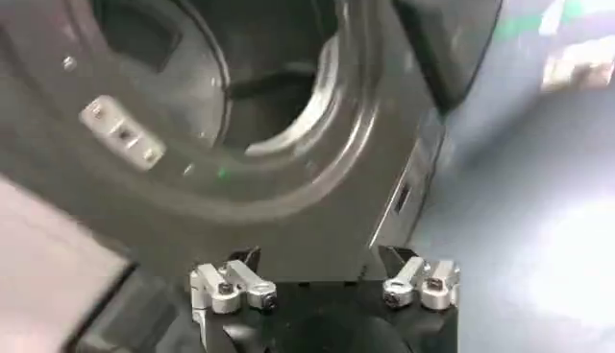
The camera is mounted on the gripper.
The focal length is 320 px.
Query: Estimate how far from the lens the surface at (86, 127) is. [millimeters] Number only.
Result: 301
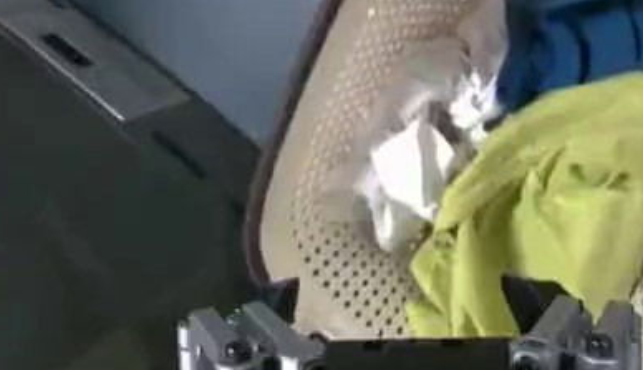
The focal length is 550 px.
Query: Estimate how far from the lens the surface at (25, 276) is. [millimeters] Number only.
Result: 447
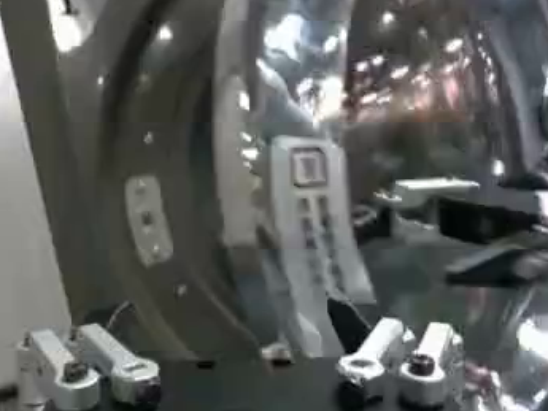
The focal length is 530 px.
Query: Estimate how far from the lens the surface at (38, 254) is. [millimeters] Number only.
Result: 1197
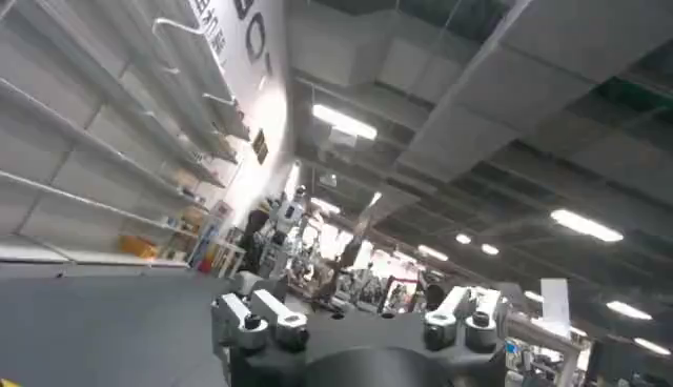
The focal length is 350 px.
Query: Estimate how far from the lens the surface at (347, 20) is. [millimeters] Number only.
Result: 4666
